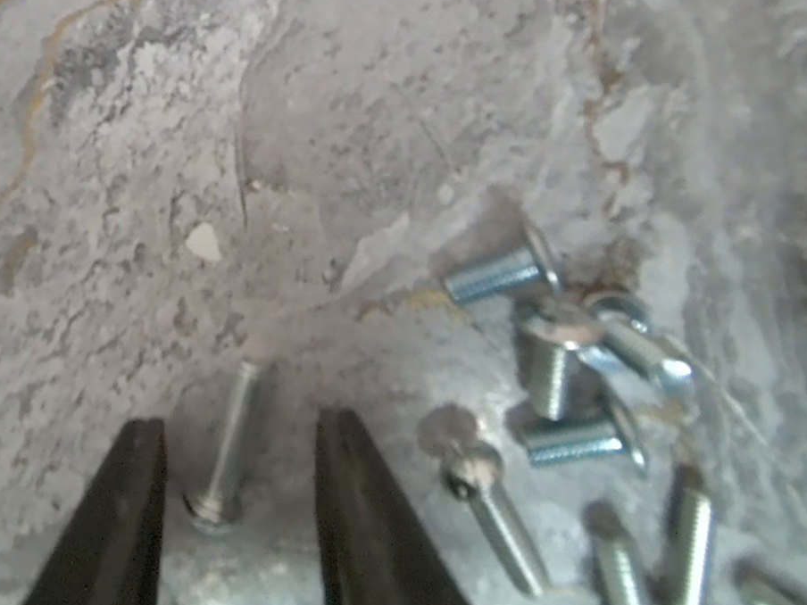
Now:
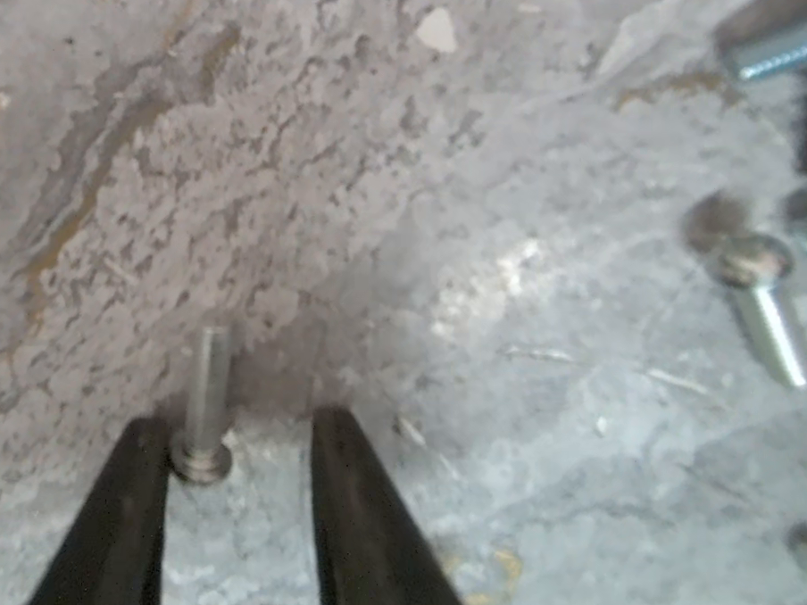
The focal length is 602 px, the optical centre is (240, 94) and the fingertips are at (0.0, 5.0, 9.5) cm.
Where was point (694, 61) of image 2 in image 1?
[422, 279]
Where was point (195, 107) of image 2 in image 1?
out of view
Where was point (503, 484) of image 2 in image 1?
out of view
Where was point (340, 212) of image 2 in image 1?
[121, 400]
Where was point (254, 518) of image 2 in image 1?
out of view
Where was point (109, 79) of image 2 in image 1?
out of view
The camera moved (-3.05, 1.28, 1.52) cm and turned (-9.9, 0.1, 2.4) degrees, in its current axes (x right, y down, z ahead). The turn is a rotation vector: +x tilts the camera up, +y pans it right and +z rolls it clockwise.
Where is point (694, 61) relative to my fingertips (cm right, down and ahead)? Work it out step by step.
Same point in image 1: (422, 279)
Lens distortion: small
Without the rotation = (422, 279) rotated by (9.9, -0.1, -2.4) degrees = (420, 162)
Shift in x = 420 - 694 = -274 px
Pixels from centre = 420 - 240 = 180 px
Depth = (focal length × move right - pixels from centre × move ahead) / shift = (602 × (-3.05) - 180 × 1.52) / (-274) = (-1836.1 - 273.6) / (-274) = -2109.7 / (-274) = 7.7 cm
Right of the camera = (x - centre x) × depth / focal length = (694 - 240) × 7.7 / 602 = 5.8 cm
Down from the camera = (y - centre y) × depth / focal length = (61 - 94) × 7.7 / 602 = -0.4 cm
Offset = (right, down, depth) - fingertips = (5.8, -0.4, 7.7) - (0.0, 5.0, 9.5) = (5.8, -5.4, -1.8) cm
Would closing now pinch that exact spot? no
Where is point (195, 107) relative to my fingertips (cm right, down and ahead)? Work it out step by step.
Same point in image 1: out of view, so can't triangulate
Depth by eye ≈ 8.1 cm
Right of the camera = (x - centre x) × depth / focal length = (195 - 240) × 8.1 / 602 = -0.6 cm
Down from the camera = (y - centre y) × depth / focal length = (107 - 94) × 8.1 / 602 = 0.2 cm
Offset = (right, down, depth) - fingertips = (-0.6, 0.2, 8.1) - (0.0, 5.0, 9.5) = (-0.6, -4.8, -1.4) cm
Would closing now pinch that exact spot? no
